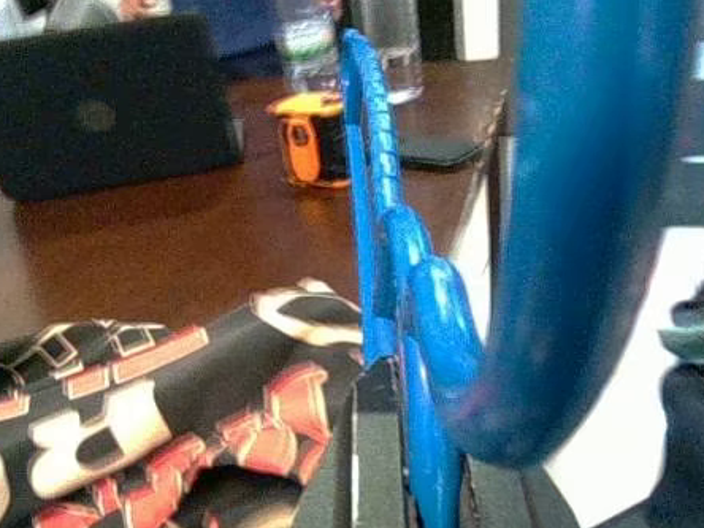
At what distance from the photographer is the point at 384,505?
0.233 feet

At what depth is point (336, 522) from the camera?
0.230 ft

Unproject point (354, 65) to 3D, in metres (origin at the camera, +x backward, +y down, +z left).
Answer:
(-0.183, -0.056, -0.001)

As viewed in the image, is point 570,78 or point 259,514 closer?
point 570,78

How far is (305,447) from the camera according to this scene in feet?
0.78

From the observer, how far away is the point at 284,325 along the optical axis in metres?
0.30

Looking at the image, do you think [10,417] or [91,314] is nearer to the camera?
[10,417]

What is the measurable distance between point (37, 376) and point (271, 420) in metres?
0.17

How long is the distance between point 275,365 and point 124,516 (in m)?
0.09

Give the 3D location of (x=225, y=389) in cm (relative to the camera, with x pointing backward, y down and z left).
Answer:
(-27.2, 5.4, 5.4)

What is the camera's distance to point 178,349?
294 millimetres

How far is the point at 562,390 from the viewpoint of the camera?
1.87 inches

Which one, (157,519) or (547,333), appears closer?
(547,333)

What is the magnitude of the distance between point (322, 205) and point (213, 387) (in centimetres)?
41.0

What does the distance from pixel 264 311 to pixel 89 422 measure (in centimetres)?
9.2

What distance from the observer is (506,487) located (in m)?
0.07

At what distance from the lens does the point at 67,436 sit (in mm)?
256
